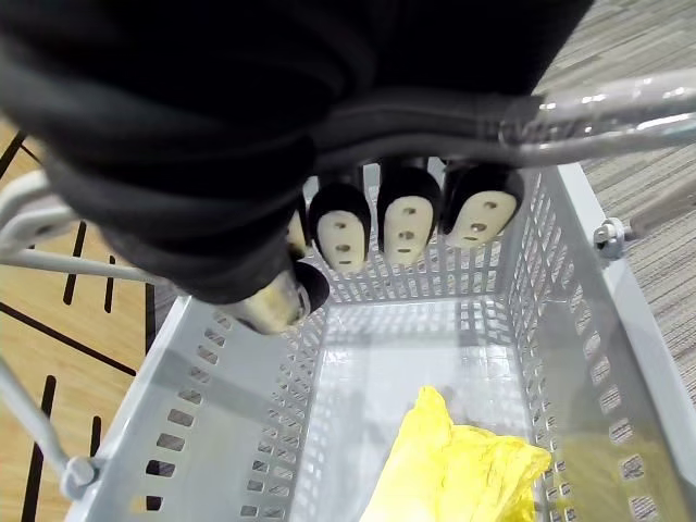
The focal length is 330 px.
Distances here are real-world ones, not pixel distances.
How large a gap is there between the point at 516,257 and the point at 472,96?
23.9cm

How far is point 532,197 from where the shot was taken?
0.703ft

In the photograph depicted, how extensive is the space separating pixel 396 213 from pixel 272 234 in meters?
0.036

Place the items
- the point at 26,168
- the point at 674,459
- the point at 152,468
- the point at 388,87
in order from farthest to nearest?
the point at 26,168
the point at 152,468
the point at 674,459
the point at 388,87

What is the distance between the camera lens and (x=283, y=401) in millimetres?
293

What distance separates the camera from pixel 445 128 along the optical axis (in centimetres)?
6.5

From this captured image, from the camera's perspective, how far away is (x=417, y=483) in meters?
0.261

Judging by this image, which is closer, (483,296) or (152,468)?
(152,468)

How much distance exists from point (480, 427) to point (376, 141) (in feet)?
0.973

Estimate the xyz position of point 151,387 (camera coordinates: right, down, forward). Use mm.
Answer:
(-105, 63, 182)

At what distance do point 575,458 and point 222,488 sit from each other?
214 mm

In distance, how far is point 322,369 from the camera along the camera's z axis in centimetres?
36.1

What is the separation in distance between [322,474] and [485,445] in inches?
6.09

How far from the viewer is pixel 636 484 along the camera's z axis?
0.117 metres

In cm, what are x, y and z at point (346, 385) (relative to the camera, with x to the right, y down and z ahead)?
(0.6, 12.1, 35.7)

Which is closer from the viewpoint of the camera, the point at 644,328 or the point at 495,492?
the point at 644,328

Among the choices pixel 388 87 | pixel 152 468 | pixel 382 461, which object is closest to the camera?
pixel 388 87

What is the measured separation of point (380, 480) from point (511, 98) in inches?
11.93

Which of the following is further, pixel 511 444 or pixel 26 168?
pixel 26 168

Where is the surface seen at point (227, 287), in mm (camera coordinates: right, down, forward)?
(-24, 3, 71)

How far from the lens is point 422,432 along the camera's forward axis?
0.943 feet

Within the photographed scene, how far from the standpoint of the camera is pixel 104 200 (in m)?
0.050

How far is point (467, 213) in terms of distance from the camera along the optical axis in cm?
8.8
